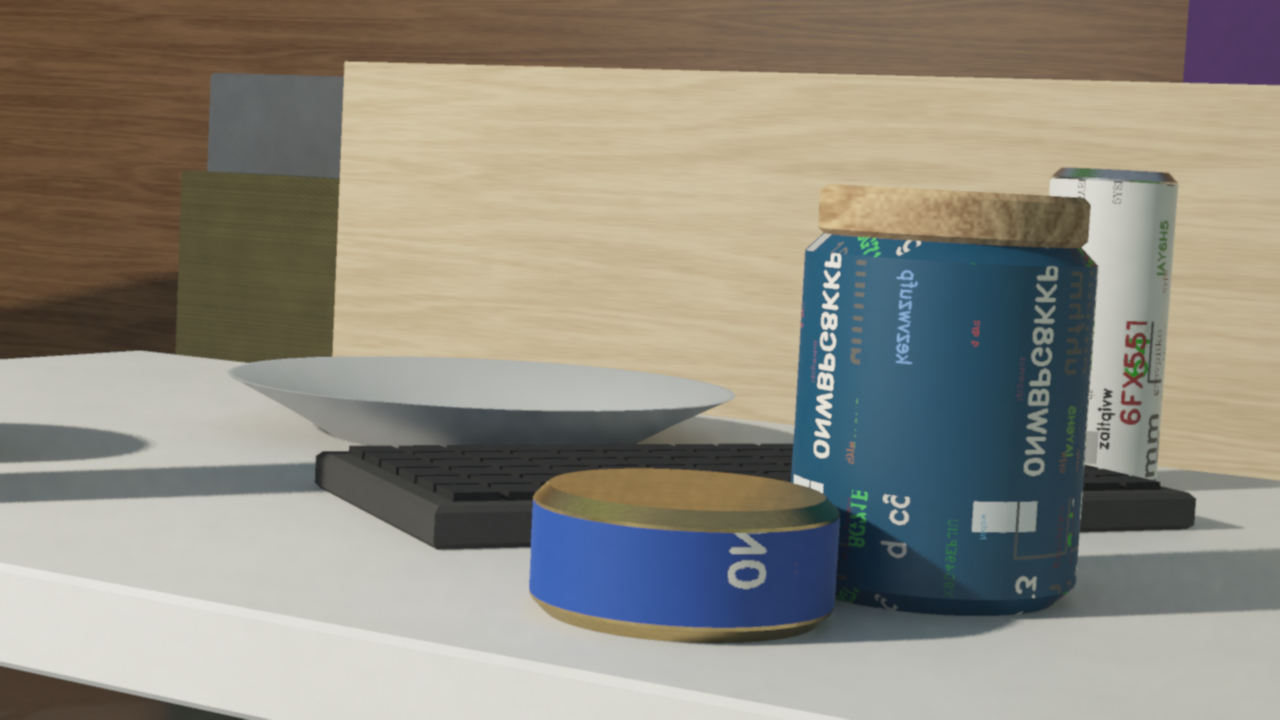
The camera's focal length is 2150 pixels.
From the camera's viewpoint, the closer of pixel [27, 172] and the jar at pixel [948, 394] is the jar at pixel [948, 394].
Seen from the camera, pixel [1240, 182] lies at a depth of 117.3cm.
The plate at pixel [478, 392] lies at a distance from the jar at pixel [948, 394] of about 48.0cm.
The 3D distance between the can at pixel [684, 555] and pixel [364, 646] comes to 8.6cm.
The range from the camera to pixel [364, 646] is 55.5cm.
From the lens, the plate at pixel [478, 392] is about 105.6cm away.
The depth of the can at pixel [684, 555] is 55.7cm.
